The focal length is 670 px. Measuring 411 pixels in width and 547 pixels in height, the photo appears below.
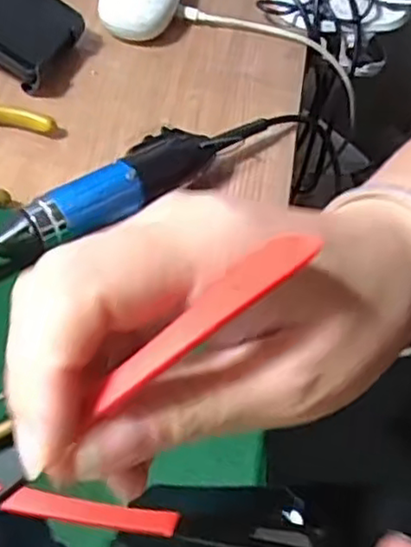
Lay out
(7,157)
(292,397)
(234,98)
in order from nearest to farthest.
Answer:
(292,397), (7,157), (234,98)

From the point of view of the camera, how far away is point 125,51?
1.574 ft

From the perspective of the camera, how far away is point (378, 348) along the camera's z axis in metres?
0.171

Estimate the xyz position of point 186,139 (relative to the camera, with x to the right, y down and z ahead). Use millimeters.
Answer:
(-11, -79, 391)

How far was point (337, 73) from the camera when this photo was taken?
0.536 m

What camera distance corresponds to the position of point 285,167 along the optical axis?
0.436 metres

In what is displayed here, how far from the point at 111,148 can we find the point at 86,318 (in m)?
0.306

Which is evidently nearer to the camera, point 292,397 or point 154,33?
point 292,397

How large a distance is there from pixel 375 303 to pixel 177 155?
235 millimetres

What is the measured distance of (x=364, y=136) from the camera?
1529 millimetres

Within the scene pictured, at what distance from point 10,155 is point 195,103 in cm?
13.2

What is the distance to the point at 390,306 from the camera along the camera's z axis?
173mm

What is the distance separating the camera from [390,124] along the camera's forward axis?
59.34 inches

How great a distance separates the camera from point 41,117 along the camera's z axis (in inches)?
16.07

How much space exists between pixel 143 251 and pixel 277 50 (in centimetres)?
41.1

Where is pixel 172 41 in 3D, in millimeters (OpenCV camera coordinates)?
(-25, -173, 493)

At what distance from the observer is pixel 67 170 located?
15.94 inches

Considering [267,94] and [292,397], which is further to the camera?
[267,94]

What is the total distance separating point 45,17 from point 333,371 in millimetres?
383

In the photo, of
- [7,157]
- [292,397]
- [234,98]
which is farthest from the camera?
[234,98]

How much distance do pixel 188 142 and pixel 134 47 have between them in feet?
0.441

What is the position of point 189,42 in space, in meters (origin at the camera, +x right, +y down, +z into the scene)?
(-0.012, -0.172, 0.494)
